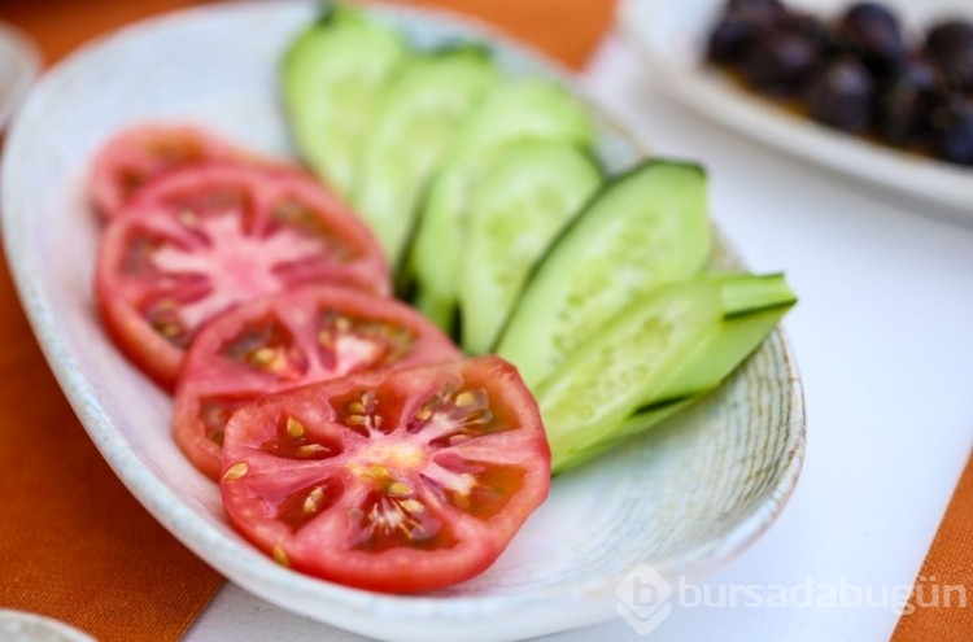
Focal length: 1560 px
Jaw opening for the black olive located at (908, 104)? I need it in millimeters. roughly 15 millimeters
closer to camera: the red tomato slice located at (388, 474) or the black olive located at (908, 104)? Closer: the red tomato slice
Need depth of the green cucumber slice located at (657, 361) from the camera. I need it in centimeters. It's roughly 32.0 centimeters from the lens.
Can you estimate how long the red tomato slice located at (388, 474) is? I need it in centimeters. Around 6.3 centimeters, longest side.
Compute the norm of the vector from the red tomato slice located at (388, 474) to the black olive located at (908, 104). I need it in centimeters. It's about 20.5 centimeters.
